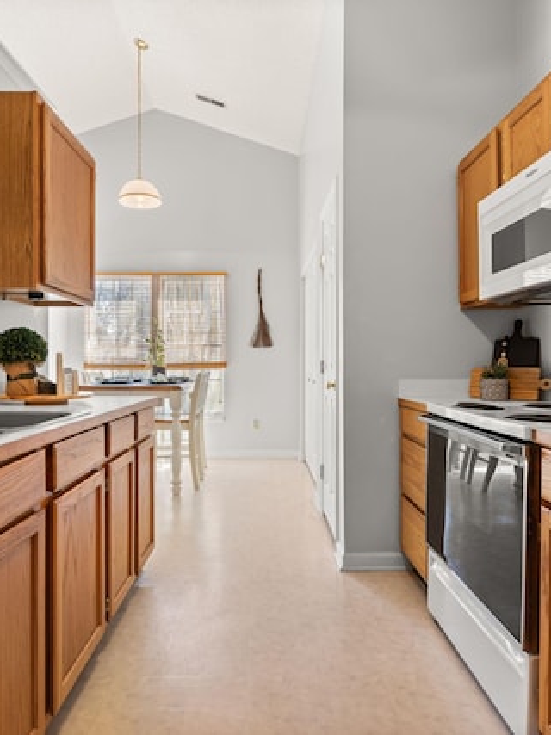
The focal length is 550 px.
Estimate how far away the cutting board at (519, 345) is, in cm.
266.2
